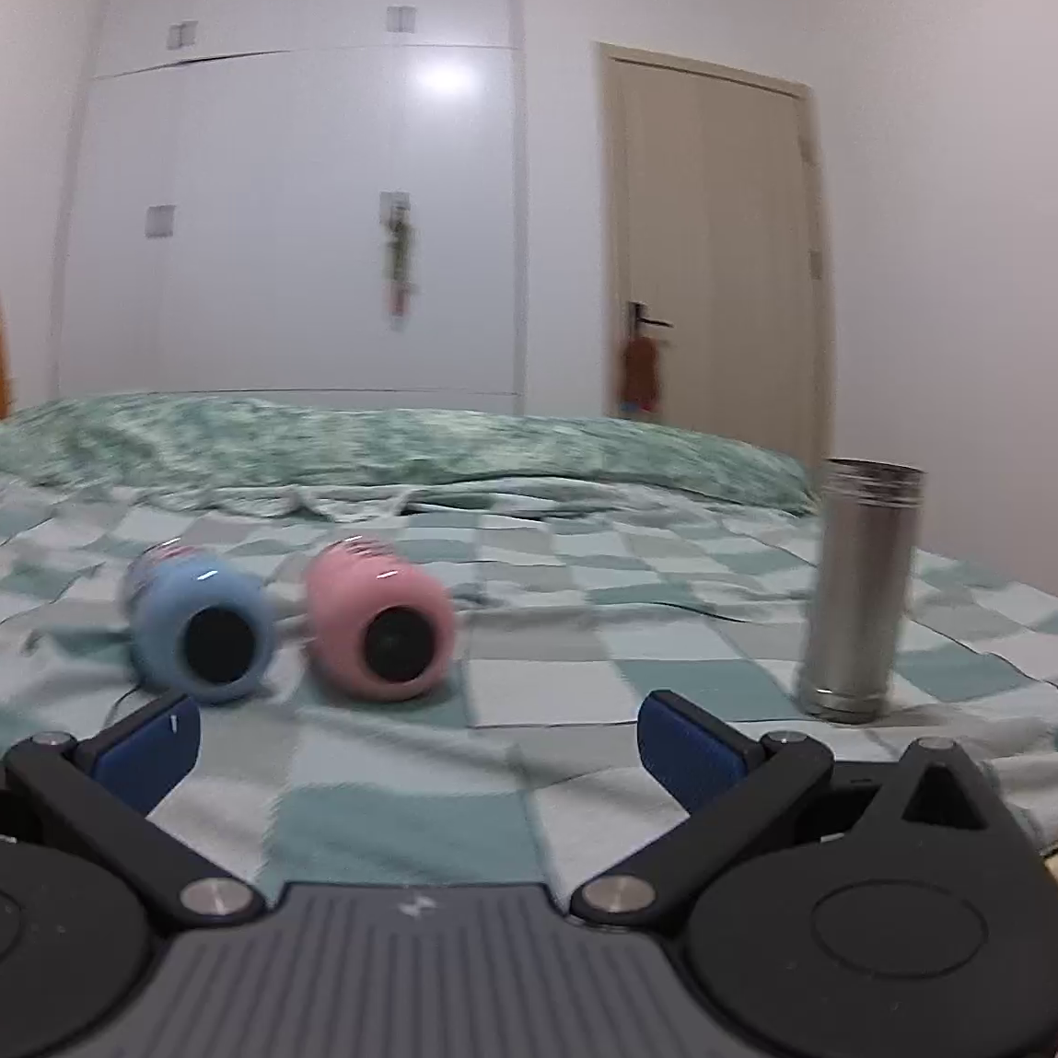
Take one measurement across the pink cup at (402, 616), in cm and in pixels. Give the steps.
True span ≈ 8.0 cm
Endpoints: (310, 624), (453, 612)
Span in the image = √((453 − 310)² + (624 − 612)²) = 144 px
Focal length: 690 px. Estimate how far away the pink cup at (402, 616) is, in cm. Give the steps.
Distance = focal length × true span / span in the image = 690 × 8.0 / 144 = 38.3 cm
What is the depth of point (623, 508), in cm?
105.4
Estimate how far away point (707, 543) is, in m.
0.88
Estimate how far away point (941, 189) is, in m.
1.49
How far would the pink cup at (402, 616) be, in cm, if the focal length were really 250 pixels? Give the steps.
Distance = focal length × true span / span in the image = 250 × 8.0 / 144 = 13.9 cm
